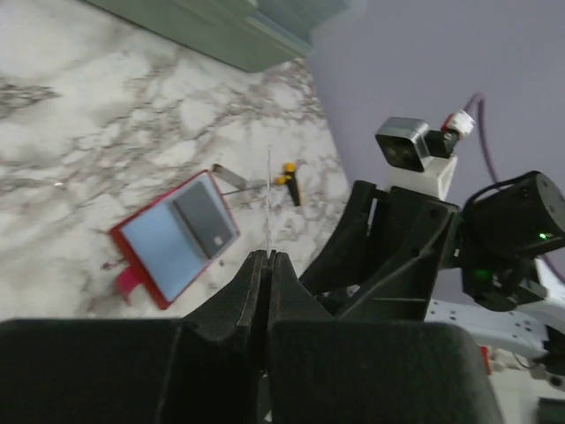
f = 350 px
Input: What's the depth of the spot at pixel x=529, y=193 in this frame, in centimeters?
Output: Somewhere near 28 centimeters.
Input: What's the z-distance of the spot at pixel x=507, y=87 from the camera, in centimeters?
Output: Around 62 centimeters.
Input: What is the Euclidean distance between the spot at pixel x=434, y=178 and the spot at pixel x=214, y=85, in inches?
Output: Straight line: 14 inches.
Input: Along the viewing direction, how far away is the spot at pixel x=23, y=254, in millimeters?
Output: Around 283 millimeters.
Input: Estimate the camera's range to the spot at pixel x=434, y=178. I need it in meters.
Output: Depth: 0.29 meters.
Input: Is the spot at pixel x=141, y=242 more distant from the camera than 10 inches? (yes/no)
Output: Yes
